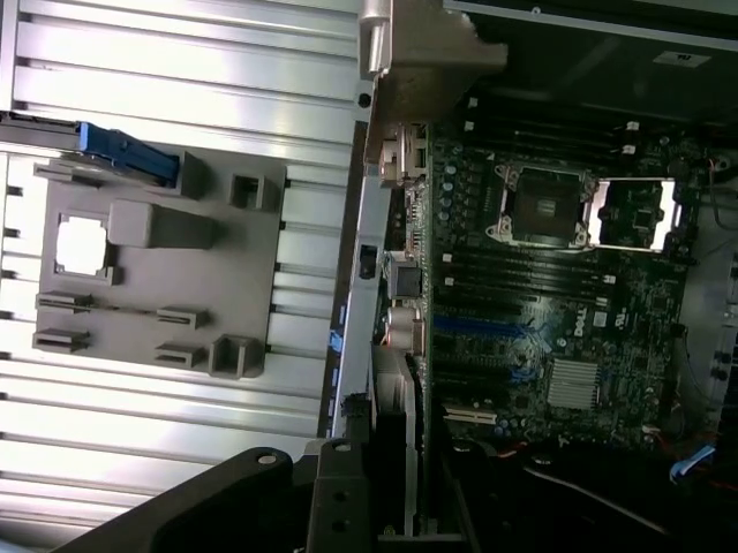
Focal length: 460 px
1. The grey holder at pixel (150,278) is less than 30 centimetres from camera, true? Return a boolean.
false
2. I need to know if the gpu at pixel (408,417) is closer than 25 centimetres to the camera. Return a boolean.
true
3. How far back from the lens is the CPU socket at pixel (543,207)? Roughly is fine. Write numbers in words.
forty-one centimetres
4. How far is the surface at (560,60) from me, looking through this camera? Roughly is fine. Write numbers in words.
thirty-two centimetres
